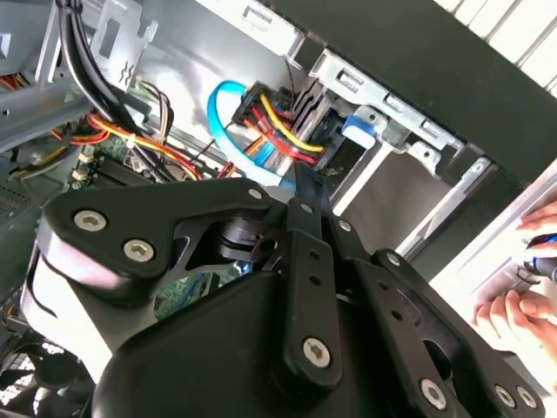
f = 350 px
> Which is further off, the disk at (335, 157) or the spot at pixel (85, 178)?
the spot at pixel (85, 178)
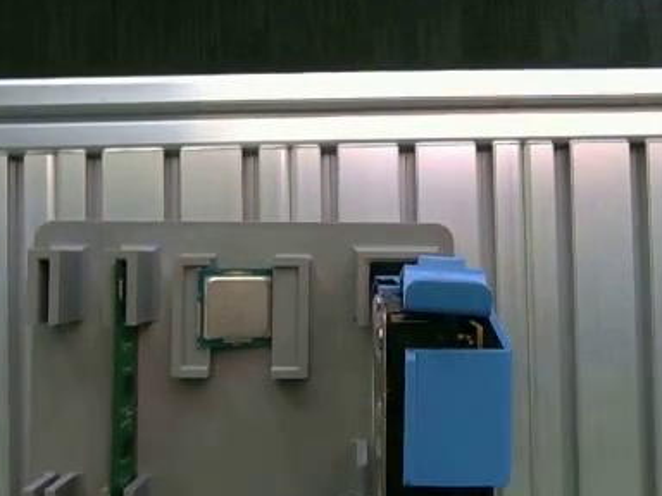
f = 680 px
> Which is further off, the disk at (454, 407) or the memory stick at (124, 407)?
the memory stick
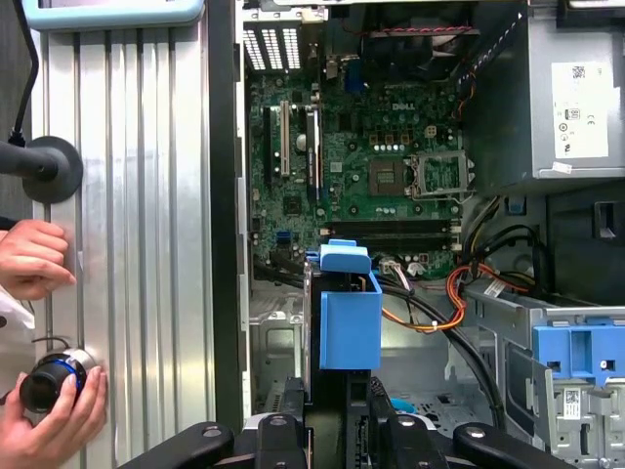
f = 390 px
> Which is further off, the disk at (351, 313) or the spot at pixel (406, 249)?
the spot at pixel (406, 249)
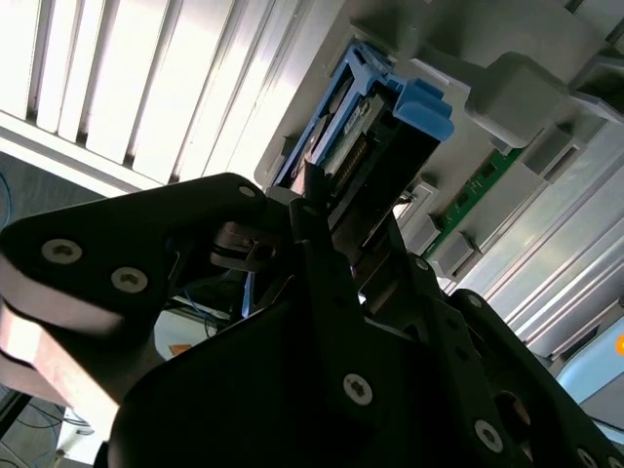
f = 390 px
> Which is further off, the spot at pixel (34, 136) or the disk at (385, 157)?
the spot at pixel (34, 136)
